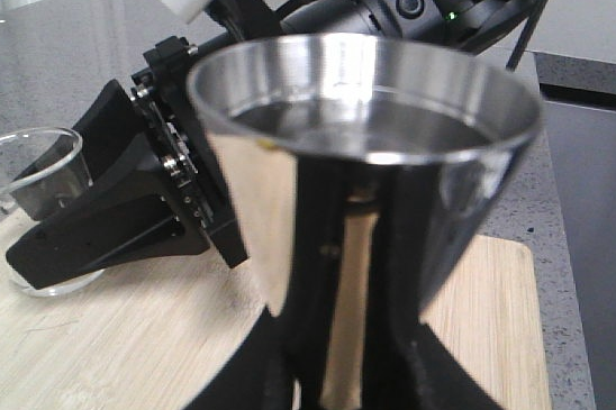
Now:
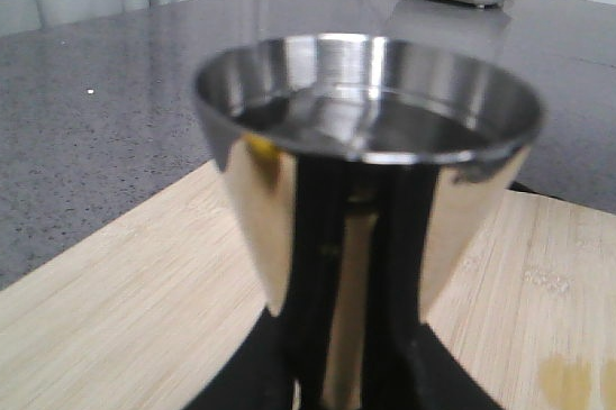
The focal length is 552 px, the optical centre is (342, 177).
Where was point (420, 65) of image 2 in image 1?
moved
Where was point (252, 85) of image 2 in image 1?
moved
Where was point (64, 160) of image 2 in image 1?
out of view
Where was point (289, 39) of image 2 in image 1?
moved
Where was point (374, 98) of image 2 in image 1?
moved
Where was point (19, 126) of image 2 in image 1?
out of view
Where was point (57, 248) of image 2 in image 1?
out of view
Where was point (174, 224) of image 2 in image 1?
out of view
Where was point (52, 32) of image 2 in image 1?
out of view
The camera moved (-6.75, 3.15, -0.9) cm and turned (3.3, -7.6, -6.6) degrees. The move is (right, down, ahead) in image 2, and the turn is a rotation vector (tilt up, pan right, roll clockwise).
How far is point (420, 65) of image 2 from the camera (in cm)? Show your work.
Same point in image 1: it moved, so can't triangulate
Depth by eye ≈ 10.2 cm
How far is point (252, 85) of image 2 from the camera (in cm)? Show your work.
Same point in image 1: it moved, so can't triangulate
Depth by eye ≈ 9.4 cm
